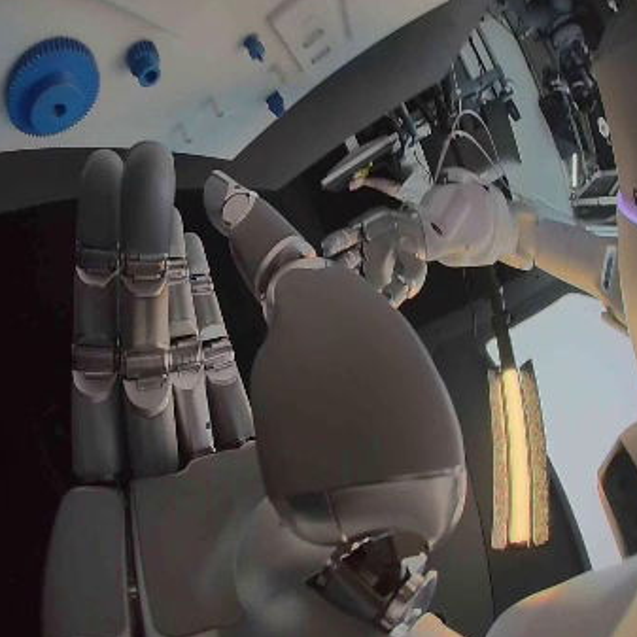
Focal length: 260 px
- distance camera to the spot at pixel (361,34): 8.9 inches
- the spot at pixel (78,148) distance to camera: 5.3 inches
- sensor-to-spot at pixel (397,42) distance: 11.3 inches
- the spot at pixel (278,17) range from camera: 5.8 inches
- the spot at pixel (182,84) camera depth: 6.2 inches
